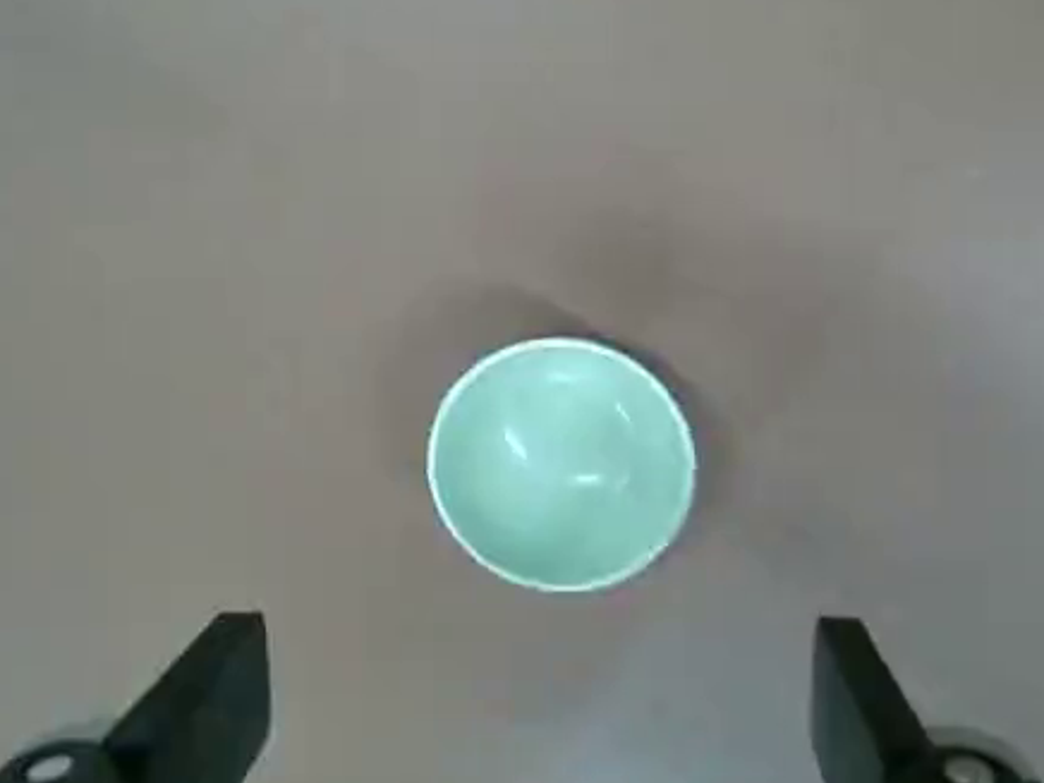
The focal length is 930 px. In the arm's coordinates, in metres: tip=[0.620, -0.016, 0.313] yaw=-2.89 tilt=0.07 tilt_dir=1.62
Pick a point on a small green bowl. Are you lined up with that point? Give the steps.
Small green bowl: pixel (561, 458)
Going straight down, the gripper lands at: (598, 310)
Offset right in the picture ≈ -0.018 m
Offset up in the picture ≈ -0.075 m
Picture right, in the arm's axes = (cos(yaw), sin(yaw)) = (cos(-2.89), sin(-2.89)) = (-0.969, -0.249)
Picture up, in the arm's axes = (-sin(yaw), cos(yaw)) = (0.249, -0.969)
Move = offset right * picture right + offset up * picture up = -0.018 * (-0.969, -0.249) + (-0.075) * (0.249, -0.969) = (-0.001, 0.077) m
Target = tip + move = (0.620, -0.016) + (-0.001, 0.077) = (0.619, 0.061) m
Distance to move = sqrt((-0.001)^2 + 0.077^2) = 0.077 m
Lined up (within 0.02 m)? 0.077 >= 0.02, so no
